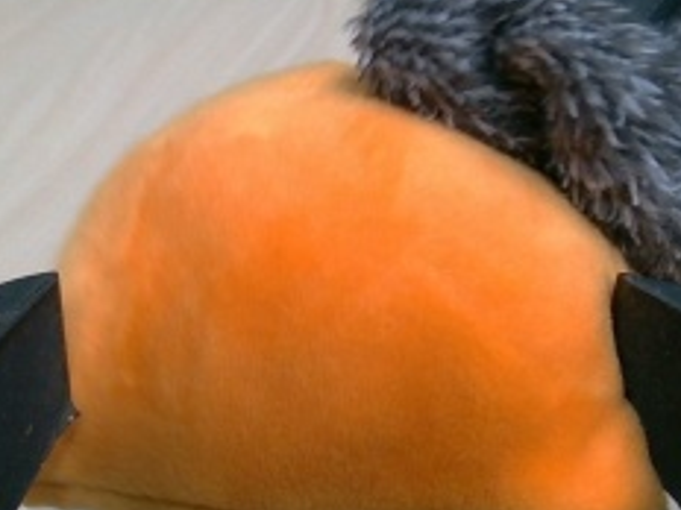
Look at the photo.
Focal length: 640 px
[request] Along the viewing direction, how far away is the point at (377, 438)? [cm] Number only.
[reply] 8.2
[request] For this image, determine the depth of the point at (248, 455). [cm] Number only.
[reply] 8.6
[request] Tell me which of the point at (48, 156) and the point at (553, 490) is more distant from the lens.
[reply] point at (48, 156)
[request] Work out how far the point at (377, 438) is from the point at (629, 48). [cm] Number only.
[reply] 6.8
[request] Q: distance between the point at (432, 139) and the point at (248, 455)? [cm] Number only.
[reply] 5.3
